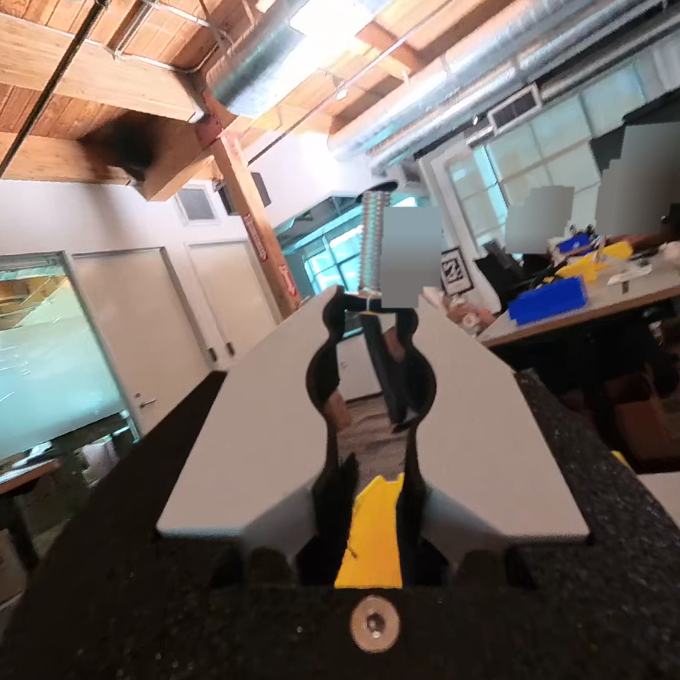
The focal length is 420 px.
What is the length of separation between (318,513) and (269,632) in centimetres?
2.3

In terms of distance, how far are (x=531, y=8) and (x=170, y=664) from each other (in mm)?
4965

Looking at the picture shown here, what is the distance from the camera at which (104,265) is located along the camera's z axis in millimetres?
4159

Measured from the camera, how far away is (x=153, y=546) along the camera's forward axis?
0.064 metres

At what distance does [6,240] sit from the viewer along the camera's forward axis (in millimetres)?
3582

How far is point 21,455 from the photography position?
3334 millimetres

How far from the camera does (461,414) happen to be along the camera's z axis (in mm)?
83

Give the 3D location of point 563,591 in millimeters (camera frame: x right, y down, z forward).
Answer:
(30, 34, 55)

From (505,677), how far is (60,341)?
4389 millimetres

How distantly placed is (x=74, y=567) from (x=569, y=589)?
0.068m

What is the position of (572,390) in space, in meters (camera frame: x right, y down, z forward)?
(1.036, 0.226, 1.778)

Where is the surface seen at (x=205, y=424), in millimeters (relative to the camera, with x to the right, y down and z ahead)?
(-25, 16, 84)

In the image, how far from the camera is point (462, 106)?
4.838 metres

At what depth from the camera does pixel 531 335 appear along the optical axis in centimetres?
152.7

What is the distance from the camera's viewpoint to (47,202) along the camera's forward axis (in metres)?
3.883

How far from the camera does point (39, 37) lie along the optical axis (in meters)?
2.826
